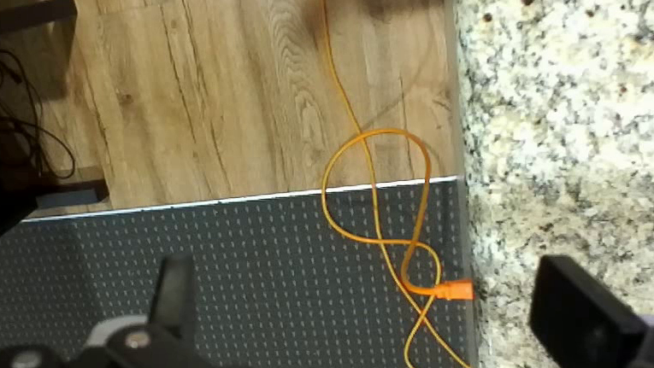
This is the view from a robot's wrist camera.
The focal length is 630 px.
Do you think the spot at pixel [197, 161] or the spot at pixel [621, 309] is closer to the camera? spot at pixel [621, 309]
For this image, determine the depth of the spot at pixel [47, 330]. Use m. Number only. 1.58
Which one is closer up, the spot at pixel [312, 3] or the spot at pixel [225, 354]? spot at pixel [312, 3]
